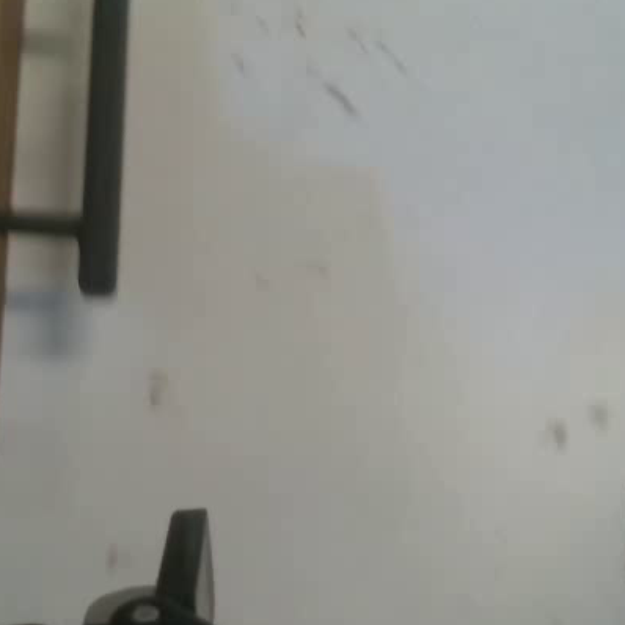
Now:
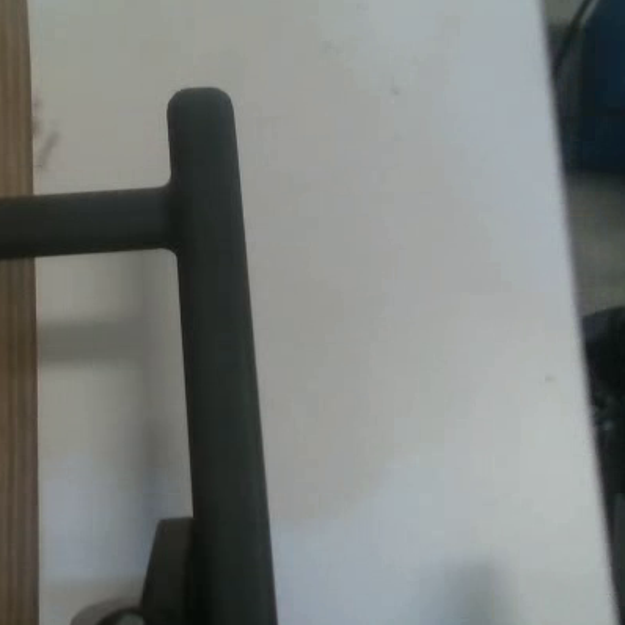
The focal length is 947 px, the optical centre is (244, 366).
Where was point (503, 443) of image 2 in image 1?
out of view
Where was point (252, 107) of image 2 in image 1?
out of view
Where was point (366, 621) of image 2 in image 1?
out of view
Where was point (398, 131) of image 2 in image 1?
out of view
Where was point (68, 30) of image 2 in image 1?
out of view
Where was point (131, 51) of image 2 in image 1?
out of view
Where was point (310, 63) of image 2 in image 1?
out of view
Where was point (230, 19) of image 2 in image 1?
out of view
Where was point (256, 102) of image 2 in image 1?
out of view
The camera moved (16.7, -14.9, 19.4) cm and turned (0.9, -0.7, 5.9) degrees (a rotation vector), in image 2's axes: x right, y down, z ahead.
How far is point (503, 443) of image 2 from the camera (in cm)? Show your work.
In image 1: out of view, so can't triangulate
Depth by eye ≈ 26.2 cm
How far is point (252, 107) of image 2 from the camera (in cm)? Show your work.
In image 1: out of view, so can't triangulate
Depth by eye ≈ 28.9 cm
